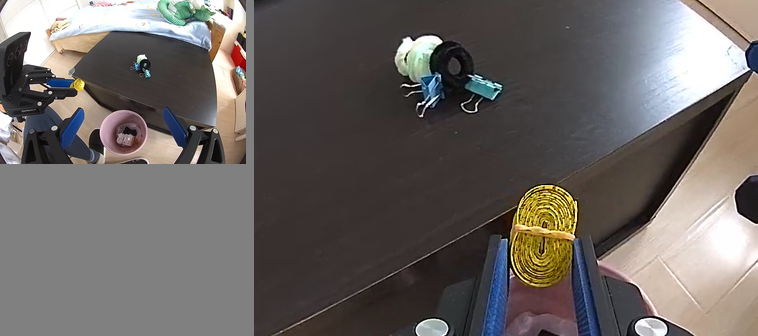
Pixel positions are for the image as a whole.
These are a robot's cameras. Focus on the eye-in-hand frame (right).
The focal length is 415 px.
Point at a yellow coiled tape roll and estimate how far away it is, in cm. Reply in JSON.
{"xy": [544, 246], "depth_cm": 11.9}
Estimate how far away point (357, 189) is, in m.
0.262
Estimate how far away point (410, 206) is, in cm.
26.0
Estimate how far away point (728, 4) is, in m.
1.066
